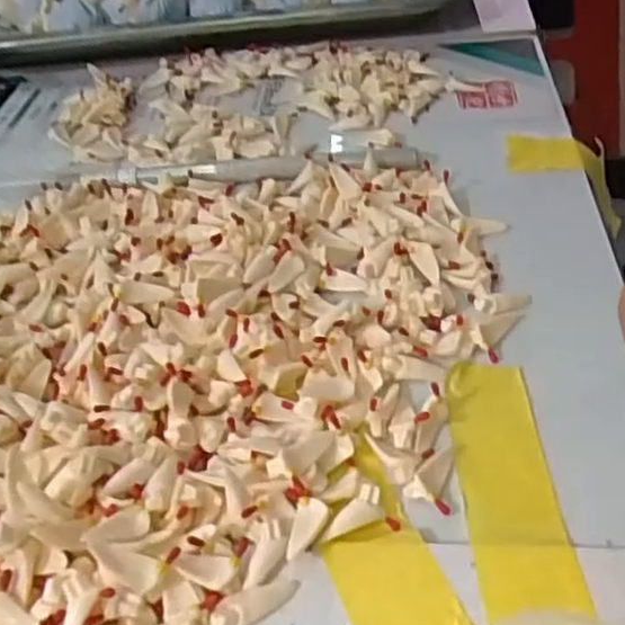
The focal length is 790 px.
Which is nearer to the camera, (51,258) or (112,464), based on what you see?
(112,464)

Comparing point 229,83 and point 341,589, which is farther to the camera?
point 229,83

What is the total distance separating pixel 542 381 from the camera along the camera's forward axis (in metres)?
0.194

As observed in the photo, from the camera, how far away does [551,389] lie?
0.628ft

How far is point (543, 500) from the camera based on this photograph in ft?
0.555

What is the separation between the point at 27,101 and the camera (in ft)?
1.141

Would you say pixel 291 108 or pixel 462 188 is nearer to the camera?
pixel 462 188

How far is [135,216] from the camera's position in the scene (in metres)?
0.259

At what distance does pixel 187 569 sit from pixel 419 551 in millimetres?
46

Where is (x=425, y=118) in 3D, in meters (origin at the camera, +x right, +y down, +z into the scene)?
(0.043, -0.074, 0.293)

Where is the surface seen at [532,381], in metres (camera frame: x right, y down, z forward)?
(0.054, 0.017, 0.193)

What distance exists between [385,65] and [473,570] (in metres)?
0.221

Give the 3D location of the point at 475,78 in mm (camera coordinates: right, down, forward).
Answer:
(67, -95, 311)

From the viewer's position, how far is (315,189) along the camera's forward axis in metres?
0.258

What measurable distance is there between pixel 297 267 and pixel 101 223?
77mm

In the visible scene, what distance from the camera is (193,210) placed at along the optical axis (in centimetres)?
25.3

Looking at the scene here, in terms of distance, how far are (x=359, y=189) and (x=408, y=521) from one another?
114 mm

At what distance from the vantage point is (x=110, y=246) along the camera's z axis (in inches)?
9.73

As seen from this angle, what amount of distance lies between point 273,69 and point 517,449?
21.6 cm

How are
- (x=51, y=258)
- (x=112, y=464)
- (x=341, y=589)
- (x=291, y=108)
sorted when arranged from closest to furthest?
(x=341, y=589) → (x=112, y=464) → (x=51, y=258) → (x=291, y=108)

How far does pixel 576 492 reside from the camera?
0.169m

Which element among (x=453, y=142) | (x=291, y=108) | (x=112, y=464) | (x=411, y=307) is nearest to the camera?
(x=112, y=464)

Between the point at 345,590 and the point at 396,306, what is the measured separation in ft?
0.257
